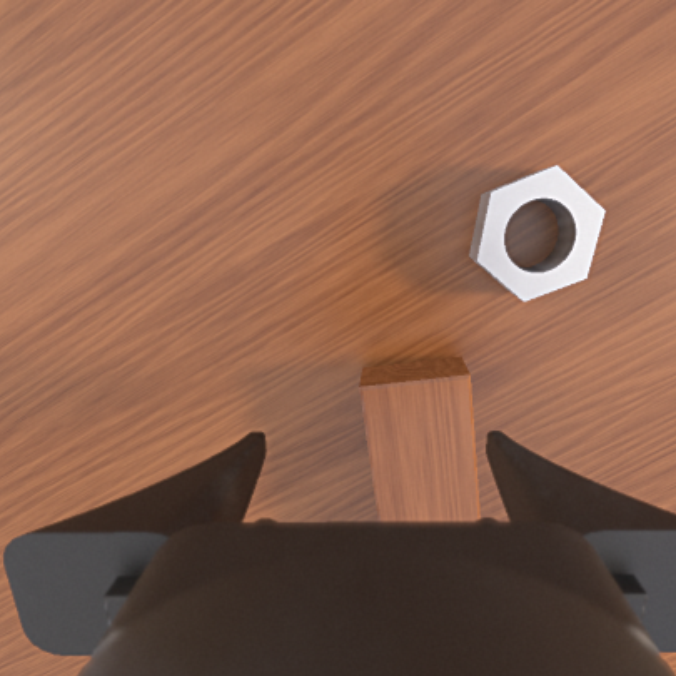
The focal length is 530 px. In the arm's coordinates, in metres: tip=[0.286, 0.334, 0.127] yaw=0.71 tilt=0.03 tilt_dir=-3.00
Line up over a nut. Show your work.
Nut: at (568, 246)
Where the gripper would land: (379, 394)
Error right in the picture ≈ 0.066 m
Error up in the picture ≈ 0.050 m
Picture right, in the arm's axes = (cos(yaw), sin(yaw)) = (cos(0.71), sin(0.71)) = (0.758, 0.652)
Picture up, in the arm's axes = (-sin(yaw), cos(yaw)) = (-0.652, 0.758)
Move = error right · picture right + error up · picture up = 0.066 · (0.758, 0.652) + 0.050 · (-0.652, 0.758) = (0.017, 0.081) m
New position = tip + move = (0.286, 0.334) + (0.017, 0.081) = (0.303, 0.415) m
Distance to move = √(0.017² + 0.081²) = 0.083 m
Lined up before moving (within 0.02 m)? 0.083 ≥ 0.02, so no
